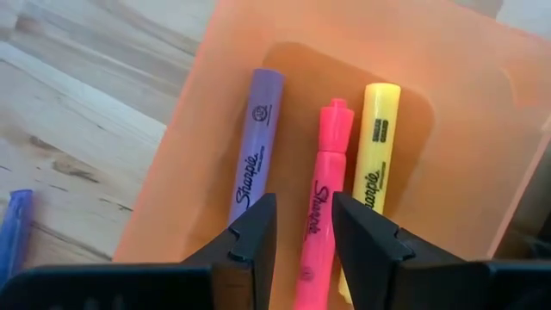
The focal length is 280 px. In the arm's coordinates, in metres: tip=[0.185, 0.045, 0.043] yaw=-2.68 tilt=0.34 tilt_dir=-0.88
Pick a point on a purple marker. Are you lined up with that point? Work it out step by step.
Purple marker: pixel (267, 85)
Spot straight below the gripper: (306, 182)
Error right in the image ≈ -0.022 m
Error up in the image ≈ 0.054 m
Image right, in the arm's axes = (cos(yaw), sin(yaw)) = (cos(-2.68), sin(-2.68)) = (-0.895, -0.445)
Image up, in the arm's axes = (-sin(yaw), cos(yaw)) = (0.445, -0.895)
Move = error right × image right + error up × image up = -0.022 × (-0.895, -0.445) + 0.054 × (0.445, -0.895) = (0.044, -0.039) m
New position = tip + move = (0.185, 0.045) + (0.044, -0.039) = (0.229, 0.006) m
Distance to move = √(0.044² + (-0.039)²) = 0.059 m
Lined up (within 0.02 m)? 0.059 ≥ 0.02, so no
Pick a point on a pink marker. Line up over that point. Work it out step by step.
Pink marker: pixel (337, 115)
Spot straight below the gripper: (306, 182)
Error right in the image ≈ 0.016 m
Error up in the image ≈ 0.038 m
Image right, in the arm's axes = (cos(yaw), sin(yaw)) = (cos(-2.68), sin(-2.68)) = (-0.895, -0.445)
Image up, in the arm's axes = (-sin(yaw), cos(yaw)) = (0.445, -0.895)
Move = error right × image right + error up × image up = 0.016 × (-0.895, -0.445) + 0.038 × (0.445, -0.895) = (0.003, -0.041) m
New position = tip + move = (0.185, 0.045) + (0.003, -0.041) = (0.188, 0.004) m
Distance to move = √(0.003² + (-0.041)²) = 0.041 m
Lined up already (within 0.02 m)? 0.041 ≥ 0.02, so no
